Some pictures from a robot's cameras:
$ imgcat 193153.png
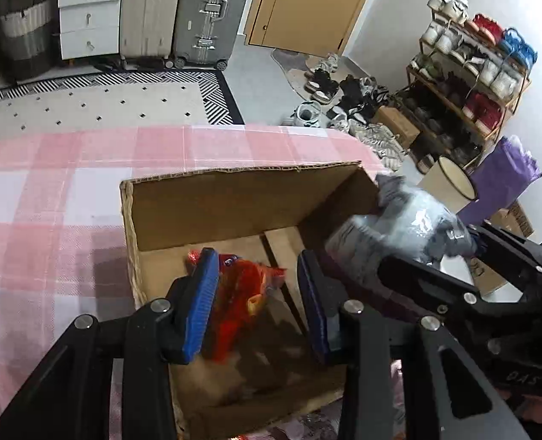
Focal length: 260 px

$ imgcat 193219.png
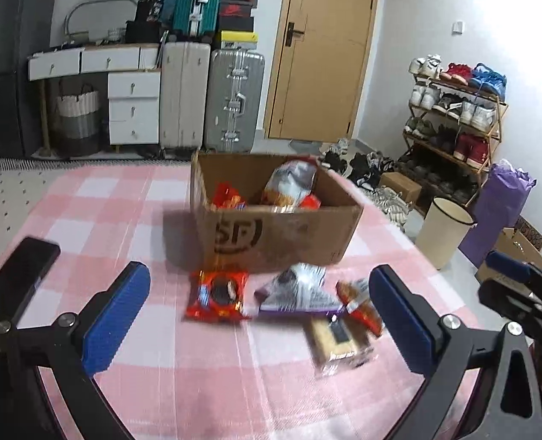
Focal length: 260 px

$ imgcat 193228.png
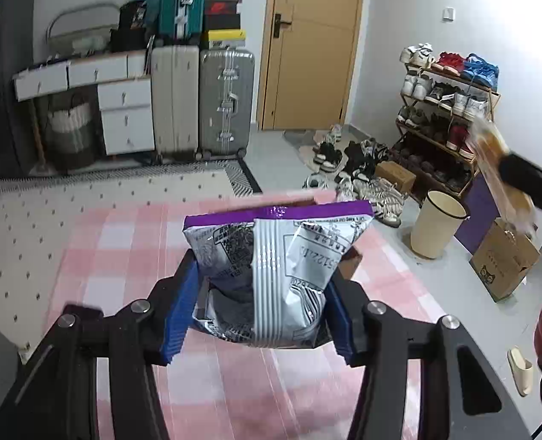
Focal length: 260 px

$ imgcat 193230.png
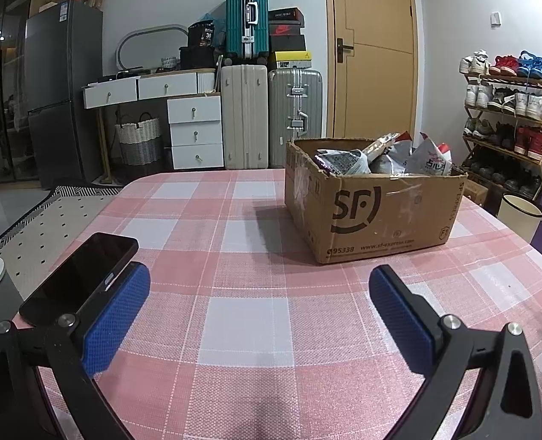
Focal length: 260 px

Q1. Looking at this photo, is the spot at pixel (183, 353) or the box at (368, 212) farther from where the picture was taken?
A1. The box at (368, 212).

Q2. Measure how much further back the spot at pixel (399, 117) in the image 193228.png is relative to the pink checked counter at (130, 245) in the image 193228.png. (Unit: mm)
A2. 1055mm.

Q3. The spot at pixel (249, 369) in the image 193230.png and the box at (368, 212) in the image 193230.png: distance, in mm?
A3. 183mm.

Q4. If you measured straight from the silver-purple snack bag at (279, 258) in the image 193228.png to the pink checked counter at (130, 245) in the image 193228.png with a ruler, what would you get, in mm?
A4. 495mm.

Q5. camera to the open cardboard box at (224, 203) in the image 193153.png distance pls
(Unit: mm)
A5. 194mm.

